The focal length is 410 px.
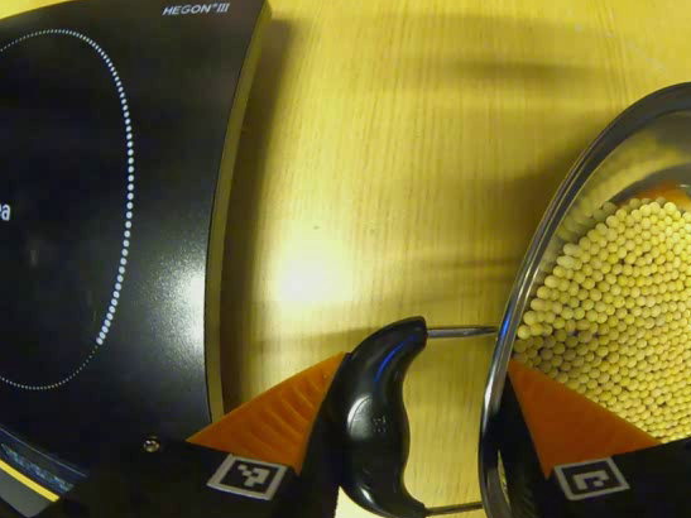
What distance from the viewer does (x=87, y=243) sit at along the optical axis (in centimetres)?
14.3

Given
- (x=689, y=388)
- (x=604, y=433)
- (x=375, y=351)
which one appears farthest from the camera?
(x=689, y=388)

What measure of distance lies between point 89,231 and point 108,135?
0.045m

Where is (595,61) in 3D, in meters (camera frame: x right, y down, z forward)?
(0.139, -0.125, 0.170)

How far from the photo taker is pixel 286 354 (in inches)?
7.37

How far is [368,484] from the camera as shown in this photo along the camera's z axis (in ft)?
0.337

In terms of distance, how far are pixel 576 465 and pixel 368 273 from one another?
130mm

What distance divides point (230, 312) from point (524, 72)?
203mm

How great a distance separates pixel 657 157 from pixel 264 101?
0.641ft

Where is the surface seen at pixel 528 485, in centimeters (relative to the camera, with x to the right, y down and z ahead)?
(3.9, 6.5, 7.6)

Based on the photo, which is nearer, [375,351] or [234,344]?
[375,351]

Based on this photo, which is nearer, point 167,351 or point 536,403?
point 536,403

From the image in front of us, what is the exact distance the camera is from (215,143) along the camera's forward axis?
139 mm

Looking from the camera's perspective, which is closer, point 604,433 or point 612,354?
point 604,433

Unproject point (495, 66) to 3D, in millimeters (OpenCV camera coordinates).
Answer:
(75, -112, 175)

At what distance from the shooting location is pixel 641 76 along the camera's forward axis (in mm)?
167

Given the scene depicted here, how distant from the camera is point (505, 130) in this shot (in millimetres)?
176

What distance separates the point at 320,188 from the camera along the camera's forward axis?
18.4 centimetres

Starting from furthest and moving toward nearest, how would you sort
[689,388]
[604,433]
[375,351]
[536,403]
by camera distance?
[689,388]
[375,351]
[536,403]
[604,433]

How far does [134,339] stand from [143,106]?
0.103m

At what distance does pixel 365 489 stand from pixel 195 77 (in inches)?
6.82

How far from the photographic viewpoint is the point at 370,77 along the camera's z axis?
18.0cm

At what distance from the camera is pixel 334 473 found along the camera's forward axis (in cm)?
10.0
